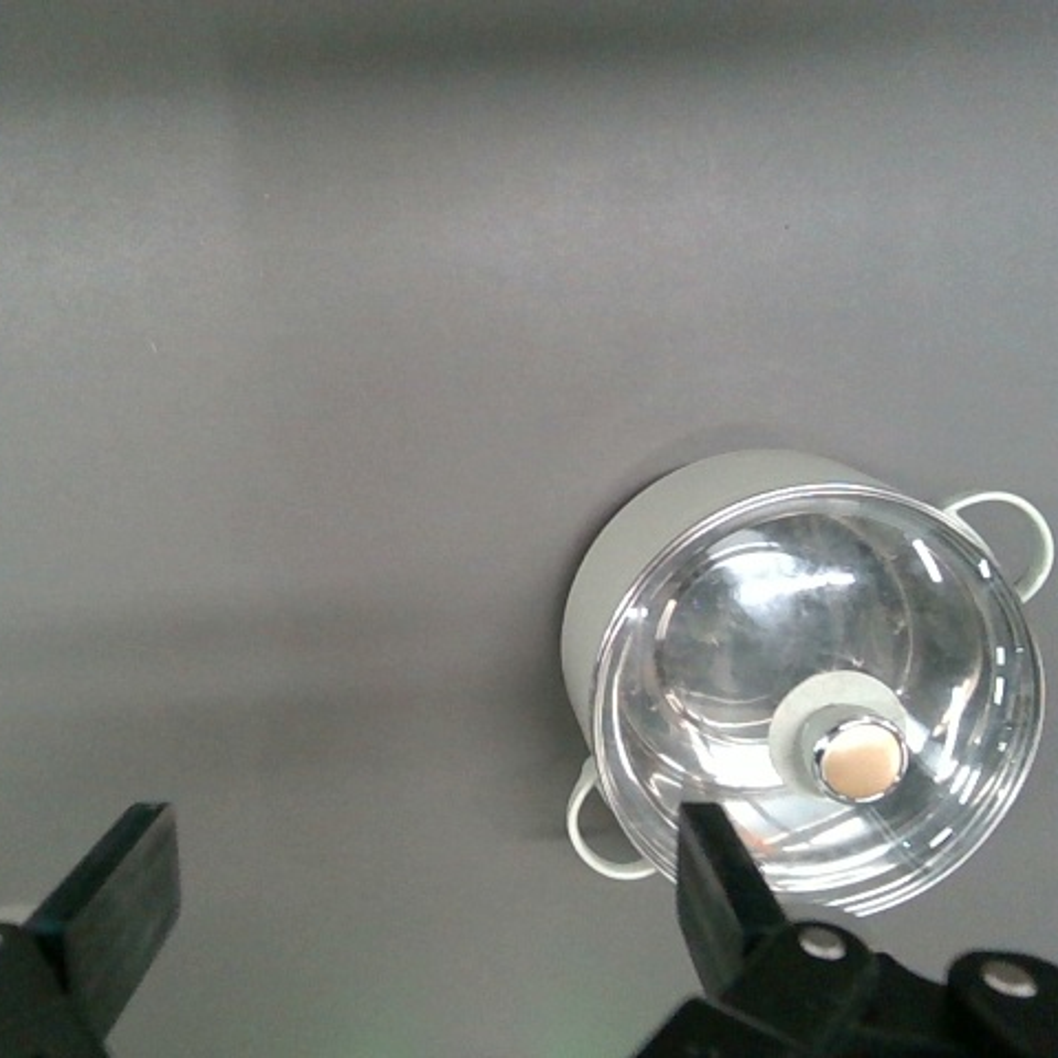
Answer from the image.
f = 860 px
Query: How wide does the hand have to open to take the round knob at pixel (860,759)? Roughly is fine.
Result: 4 centimetres
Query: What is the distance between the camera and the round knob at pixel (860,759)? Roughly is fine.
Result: 40 centimetres
